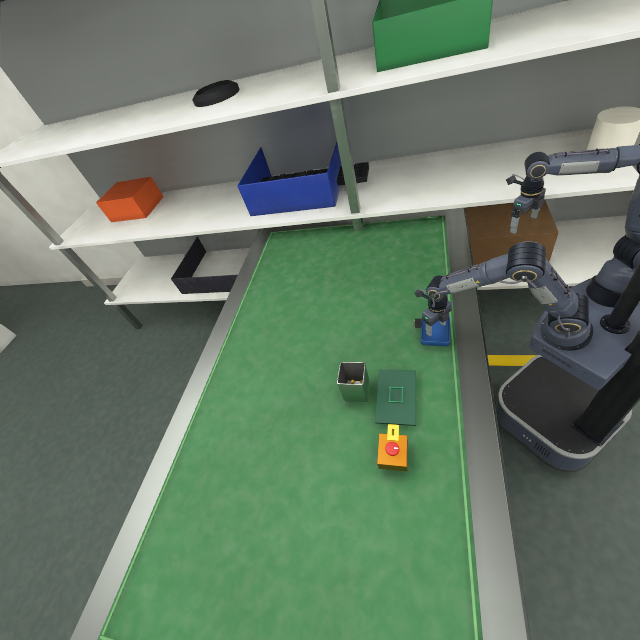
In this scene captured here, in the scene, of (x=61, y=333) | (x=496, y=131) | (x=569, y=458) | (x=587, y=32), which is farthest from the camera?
(x=61, y=333)

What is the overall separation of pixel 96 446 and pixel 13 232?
8.740ft

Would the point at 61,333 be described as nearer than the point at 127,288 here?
No

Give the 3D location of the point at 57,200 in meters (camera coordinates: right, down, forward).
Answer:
(-2.400, -1.093, 3.235)

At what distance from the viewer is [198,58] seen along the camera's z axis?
202.3 cm

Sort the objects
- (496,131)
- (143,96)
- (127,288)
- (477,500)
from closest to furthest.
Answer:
(477,500) → (496,131) → (143,96) → (127,288)

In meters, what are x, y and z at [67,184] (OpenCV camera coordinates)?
(-2.195, -1.178, 3.075)

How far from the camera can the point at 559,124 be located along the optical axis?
1.970 meters

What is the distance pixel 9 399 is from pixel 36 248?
167.4 centimetres

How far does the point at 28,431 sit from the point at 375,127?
3.383m

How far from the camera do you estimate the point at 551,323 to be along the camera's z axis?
1.173 metres

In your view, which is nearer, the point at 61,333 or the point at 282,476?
the point at 282,476

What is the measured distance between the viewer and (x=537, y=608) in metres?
1.475

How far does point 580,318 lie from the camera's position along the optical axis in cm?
111.2

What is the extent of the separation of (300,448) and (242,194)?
1506 millimetres

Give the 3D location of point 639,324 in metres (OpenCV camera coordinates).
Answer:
(1.144, 0.016, 1.267)

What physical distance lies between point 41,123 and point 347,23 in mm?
2413

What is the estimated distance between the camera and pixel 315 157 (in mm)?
2350

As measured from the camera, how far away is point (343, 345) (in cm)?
152.1

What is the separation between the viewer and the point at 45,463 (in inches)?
99.87

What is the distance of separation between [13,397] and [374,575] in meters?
3.507

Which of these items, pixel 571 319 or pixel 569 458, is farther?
pixel 569 458

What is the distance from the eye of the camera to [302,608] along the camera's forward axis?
3.167 feet
